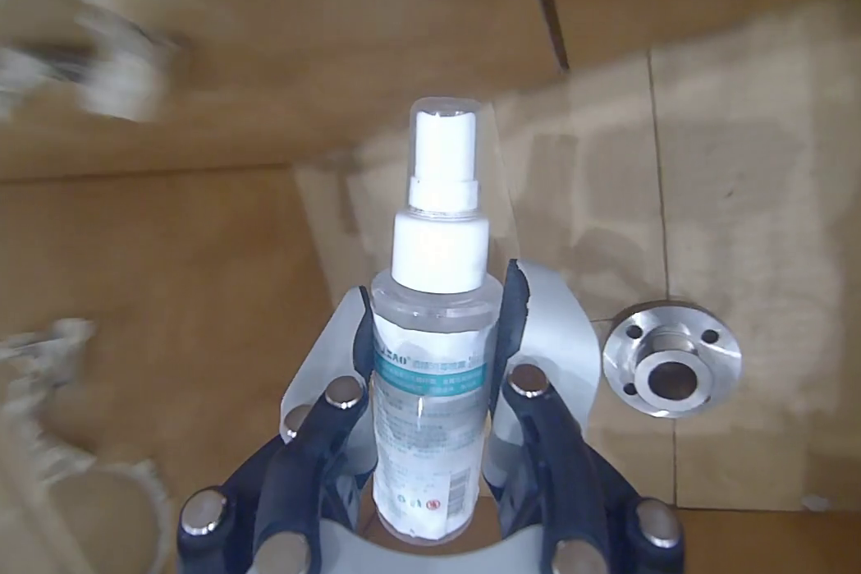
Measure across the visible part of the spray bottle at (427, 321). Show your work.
Real size ≈ 3.2 cm
Opposite edges: (374, 321), (496, 321)
Size in pixels = 496 − 374 = 122 px
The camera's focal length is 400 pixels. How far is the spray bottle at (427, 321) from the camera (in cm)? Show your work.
Depth = focal length × real size / size in pixels = 400 × 3.2 / 122 = 10.5 cm
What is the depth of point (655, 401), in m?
0.163
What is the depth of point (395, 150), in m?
0.191
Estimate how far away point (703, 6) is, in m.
0.109
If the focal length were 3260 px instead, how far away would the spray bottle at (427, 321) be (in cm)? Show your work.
Depth = focal length × real size / size in pixels = 3260 × 3.2 / 122 = 85.5 cm
